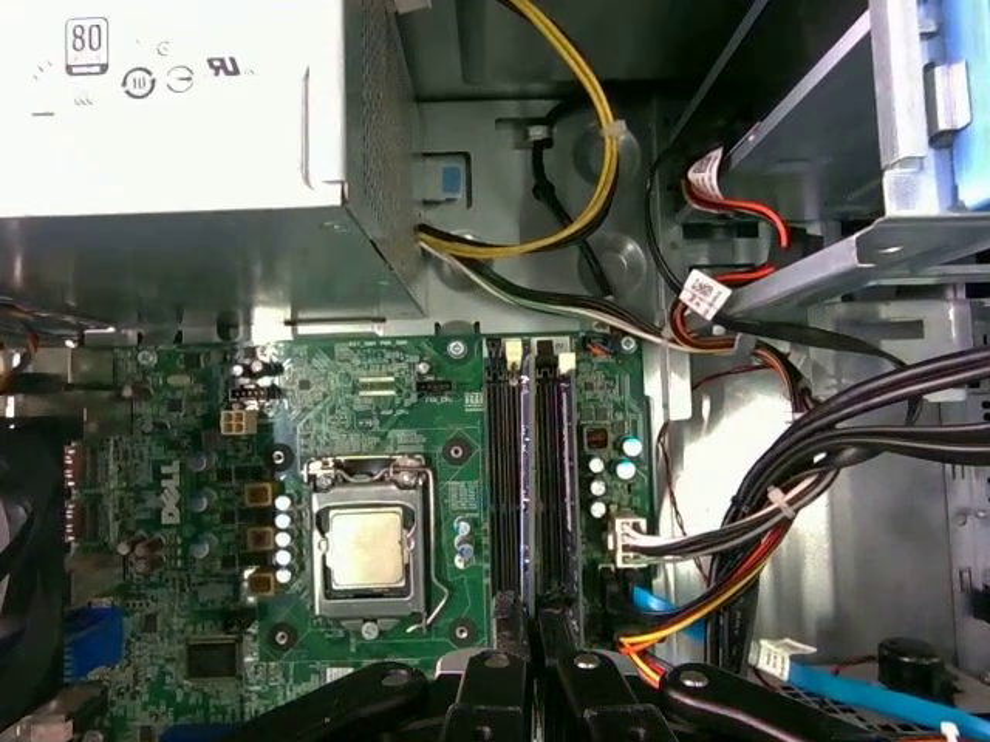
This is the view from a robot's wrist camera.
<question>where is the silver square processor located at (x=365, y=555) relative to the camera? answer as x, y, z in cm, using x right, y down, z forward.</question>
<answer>-5.2, 7.2, 25.1</answer>
